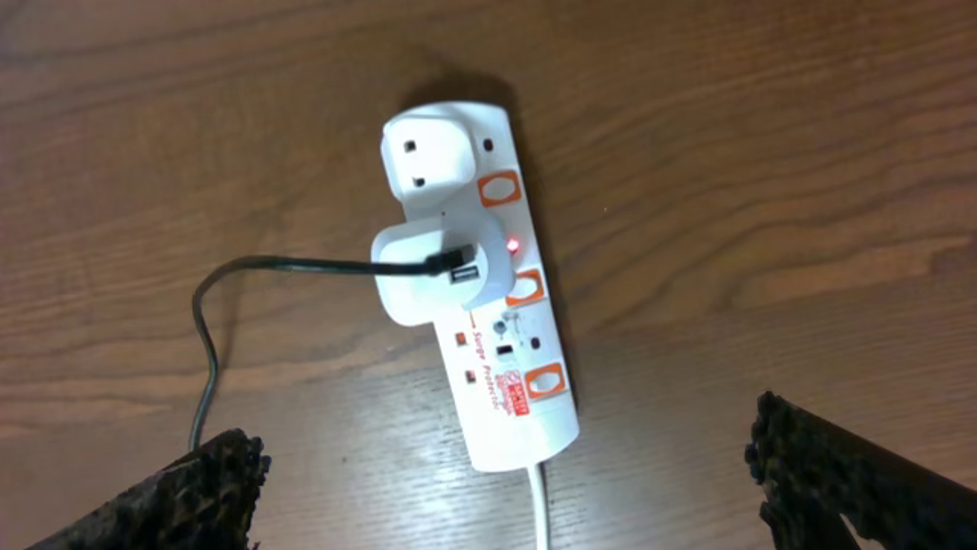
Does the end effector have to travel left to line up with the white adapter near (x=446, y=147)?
yes
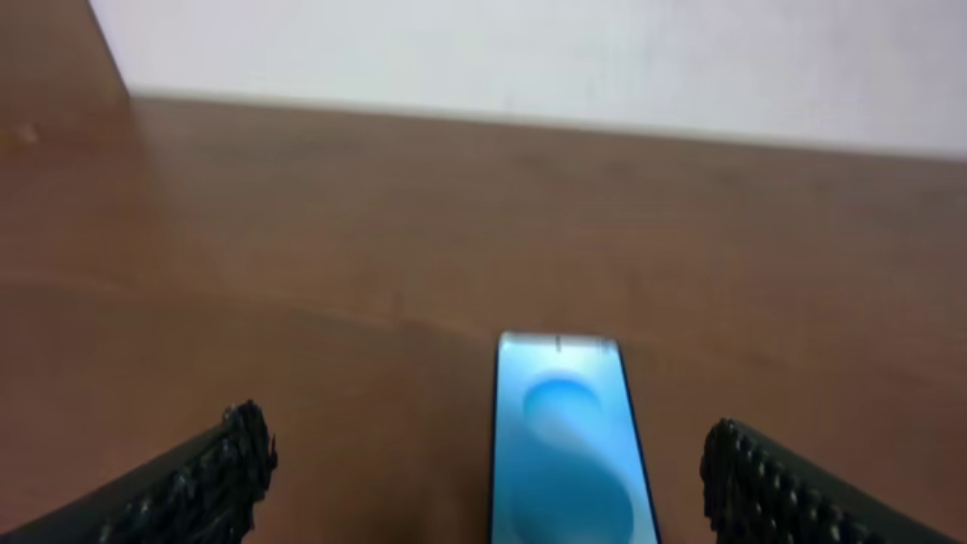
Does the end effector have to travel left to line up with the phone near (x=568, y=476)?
no
